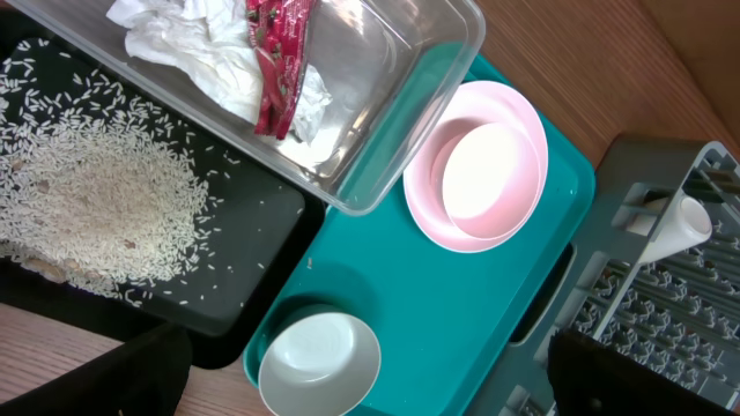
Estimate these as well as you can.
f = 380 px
(1) Distance the end effector must still advance to draw level with the red wrapper located at (275, 16)? (Unit: meters) Reply in plain English.
Solution: 0.248 m more.
(2) What lateral and vertical jog brings the TCP onto the line toward the red wrapper located at (275, 16)? (Unit: meters) Reply in plain English.
Solution: I'd say 0.073 m to the left and 0.079 m up.
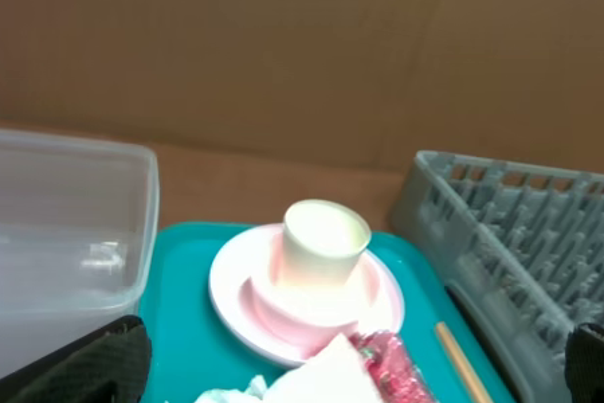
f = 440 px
(3) Distance the end effector must still advance to draw level with the white napkin located at (324, 394)? (Unit: meters) Reply in plain English.
Solution: 0.139 m more.
(4) What lateral and vertical jog brings the TCP onto the line toward the red wrapper located at (410, 400)? (Unit: meters) Reply in plain English.
Solution: I'd say 0.037 m to the right and 0.210 m down.
